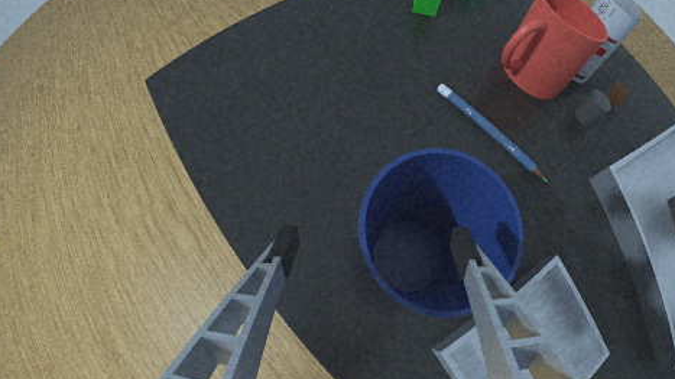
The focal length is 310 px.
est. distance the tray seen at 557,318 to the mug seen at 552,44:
25.4 centimeters
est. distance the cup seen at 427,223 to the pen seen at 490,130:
11.4 centimeters
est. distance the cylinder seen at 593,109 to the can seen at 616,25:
10.2 centimeters
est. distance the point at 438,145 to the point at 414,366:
18.6 centimeters
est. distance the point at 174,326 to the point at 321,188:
115.4 centimeters
